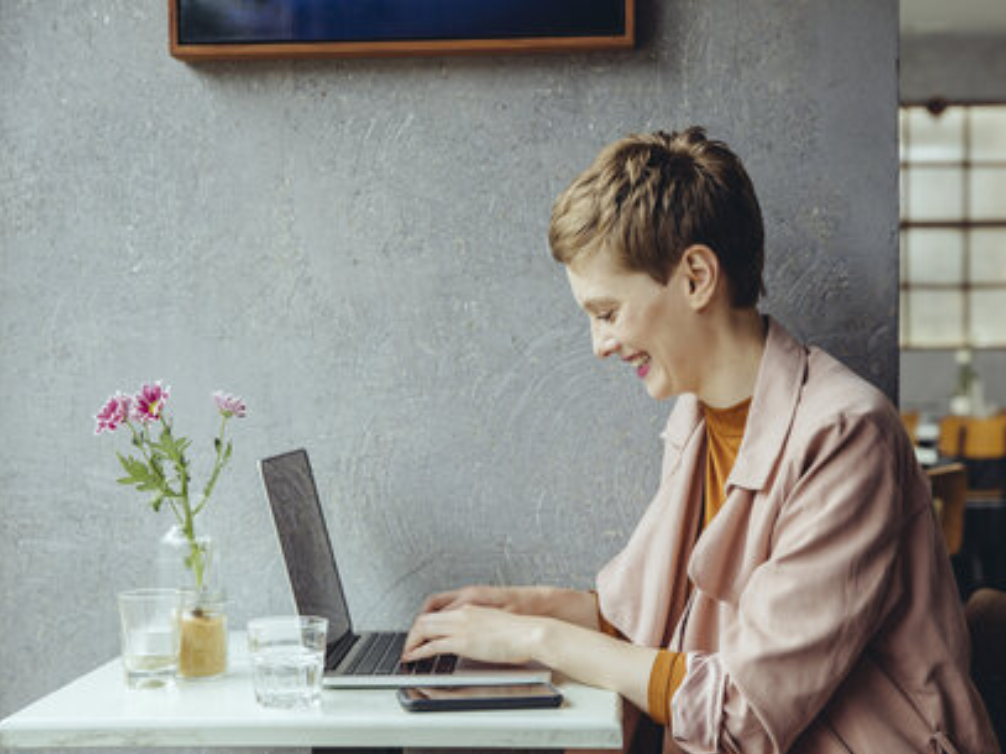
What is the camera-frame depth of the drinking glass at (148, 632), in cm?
152.0
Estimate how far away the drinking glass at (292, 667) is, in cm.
138.5
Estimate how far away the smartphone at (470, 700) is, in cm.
135.7
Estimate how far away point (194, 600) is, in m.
1.549
